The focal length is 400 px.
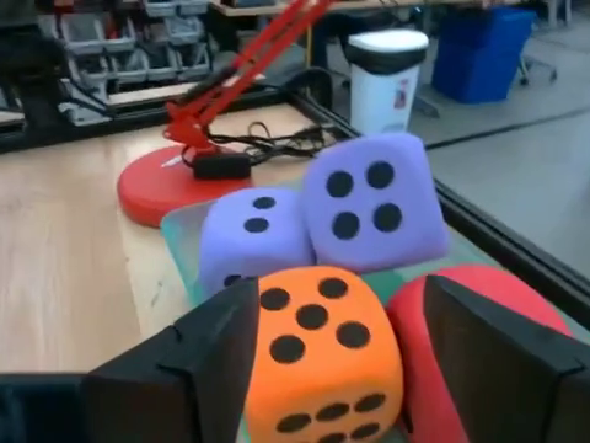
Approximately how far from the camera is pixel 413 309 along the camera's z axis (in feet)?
0.625

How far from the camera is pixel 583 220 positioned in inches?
67.02

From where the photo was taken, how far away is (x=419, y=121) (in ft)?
8.444

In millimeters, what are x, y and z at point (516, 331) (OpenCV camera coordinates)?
(40, 20, 71)

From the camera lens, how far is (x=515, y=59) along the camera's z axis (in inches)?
106.67

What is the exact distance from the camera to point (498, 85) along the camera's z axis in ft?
9.176

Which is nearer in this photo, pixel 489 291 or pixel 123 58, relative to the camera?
pixel 489 291

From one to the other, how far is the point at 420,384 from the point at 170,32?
2.047 metres

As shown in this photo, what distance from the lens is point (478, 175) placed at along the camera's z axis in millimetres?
2017

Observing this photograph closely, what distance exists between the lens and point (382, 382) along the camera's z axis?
0.180 metres

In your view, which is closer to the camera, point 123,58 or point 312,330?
point 312,330

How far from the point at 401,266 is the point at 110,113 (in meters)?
0.513

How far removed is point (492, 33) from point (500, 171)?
109.4cm

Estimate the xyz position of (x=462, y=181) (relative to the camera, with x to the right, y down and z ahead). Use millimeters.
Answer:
(839, -200, 1974)

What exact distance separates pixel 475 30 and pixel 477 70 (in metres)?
0.257

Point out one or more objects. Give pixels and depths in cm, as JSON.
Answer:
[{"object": "orange die", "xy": [318, 345], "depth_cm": 17.9}]

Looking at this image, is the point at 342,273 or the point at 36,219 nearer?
the point at 342,273

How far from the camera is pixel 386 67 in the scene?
1972 millimetres
